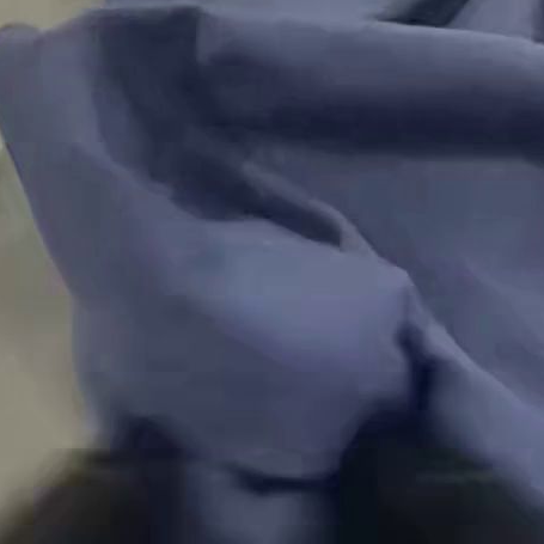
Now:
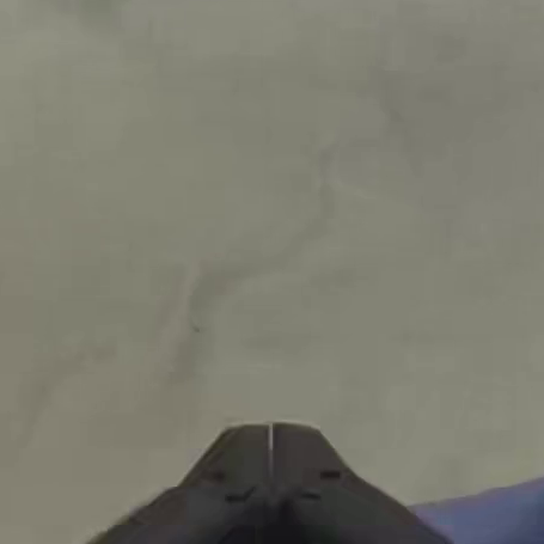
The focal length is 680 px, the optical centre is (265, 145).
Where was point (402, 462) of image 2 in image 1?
hidden
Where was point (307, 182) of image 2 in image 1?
out of view
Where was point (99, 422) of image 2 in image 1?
out of view
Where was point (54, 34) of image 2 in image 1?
out of view
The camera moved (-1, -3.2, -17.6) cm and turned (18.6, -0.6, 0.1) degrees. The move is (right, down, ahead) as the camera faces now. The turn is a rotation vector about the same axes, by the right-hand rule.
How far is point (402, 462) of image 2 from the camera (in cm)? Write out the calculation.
Same point in image 1: hidden, so can't triangulate
Depth ≈ 25.1 cm
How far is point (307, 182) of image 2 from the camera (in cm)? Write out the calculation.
Same point in image 1: out of view, so can't triangulate
Depth ≈ 44.6 cm
